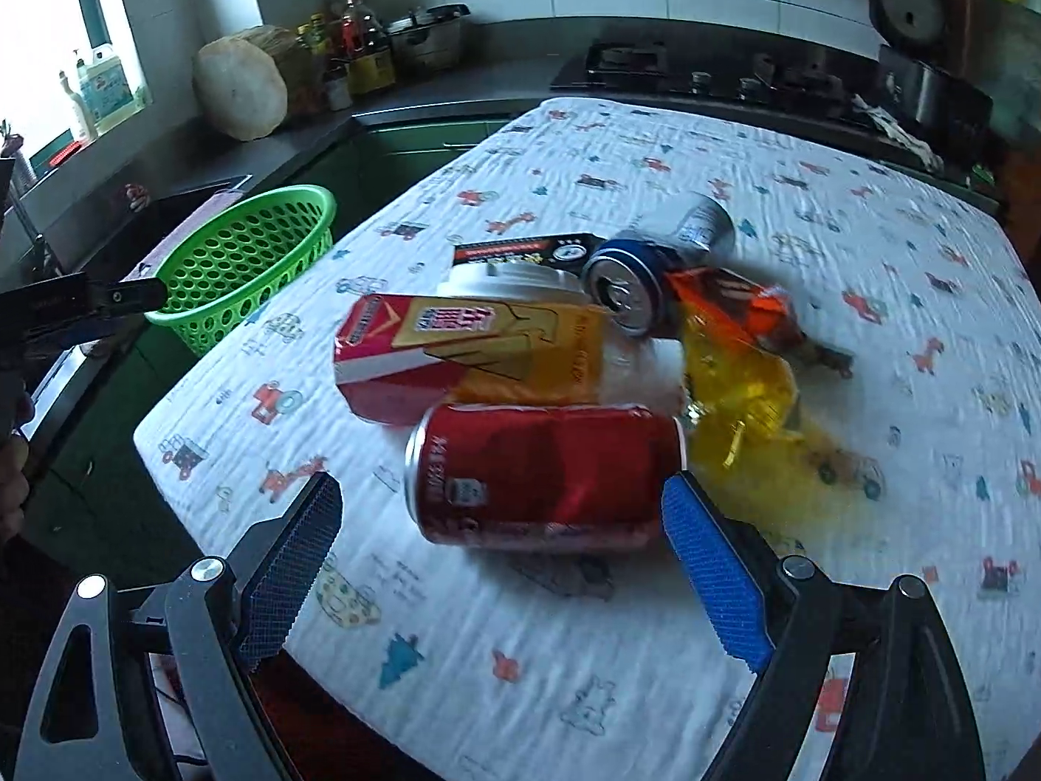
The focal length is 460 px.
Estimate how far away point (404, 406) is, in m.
0.235
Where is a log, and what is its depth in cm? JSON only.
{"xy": [255, 77], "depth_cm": 80.5}
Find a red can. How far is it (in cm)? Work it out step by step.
Position in the image: (493, 477)
Edges: (544, 550), (545, 407)
Span in pixels = √((545 − 544)² + (550 − 407)²) = 143 px
Real span ≈ 5.8 cm
Depth = focal length × real span / span in pixels = 460 × 5.8 / 143 = 18.7 cm
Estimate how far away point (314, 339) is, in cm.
33.6
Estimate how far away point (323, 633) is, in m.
0.182
